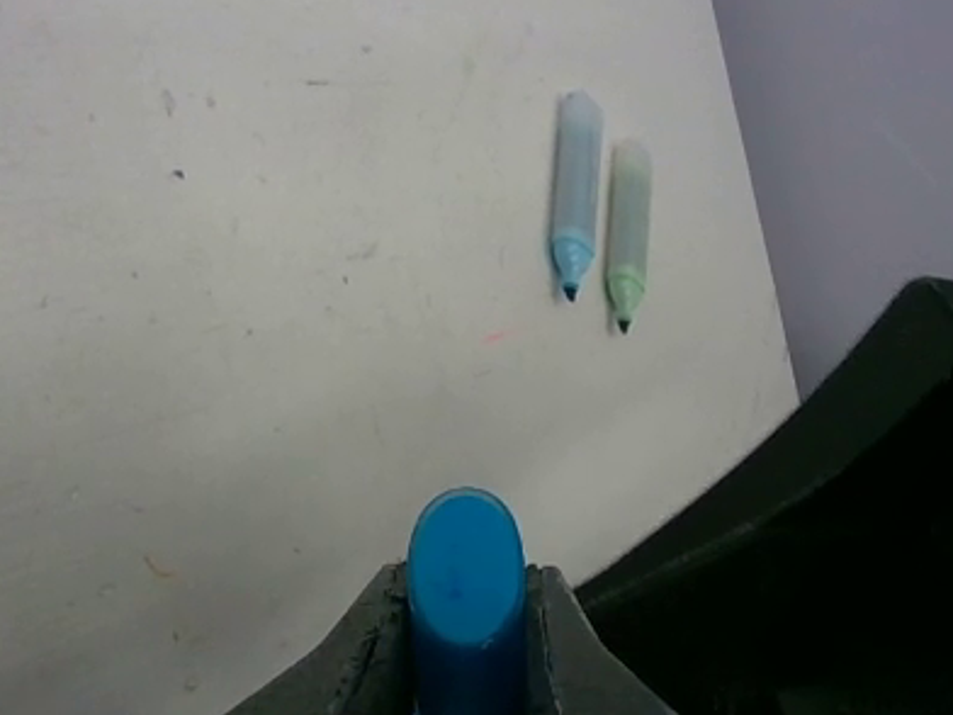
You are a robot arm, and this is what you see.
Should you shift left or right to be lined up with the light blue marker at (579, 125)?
right
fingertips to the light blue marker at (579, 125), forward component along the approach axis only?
31.5 centimetres
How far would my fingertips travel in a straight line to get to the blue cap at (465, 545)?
2.3 centimetres
